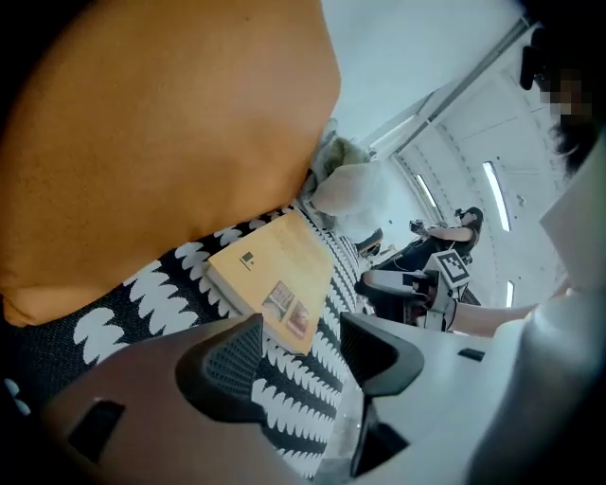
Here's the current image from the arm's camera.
far object the point at x=373, y=242 vs the point at x=326, y=215: point at x=373, y=242
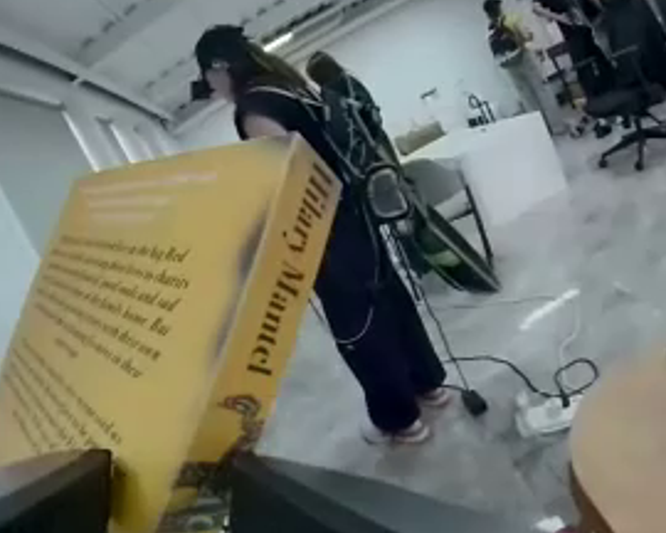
far object the point at x=45, y=156 vs the point at x=477, y=183: point at x=477, y=183
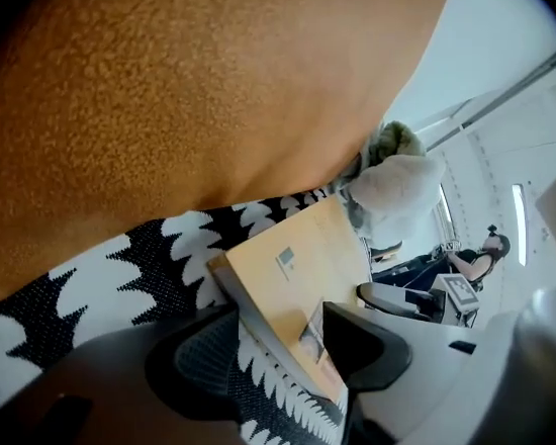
far object the point at x=376, y=223 vs the point at x=216, y=321: point at x=376, y=223
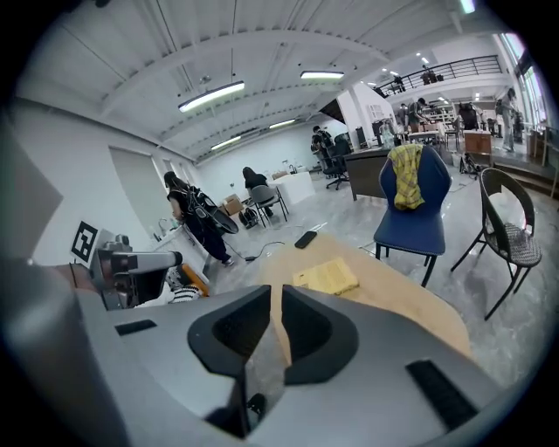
far object the point at x=310, y=206 vs the point at x=321, y=241: point at x=310, y=206
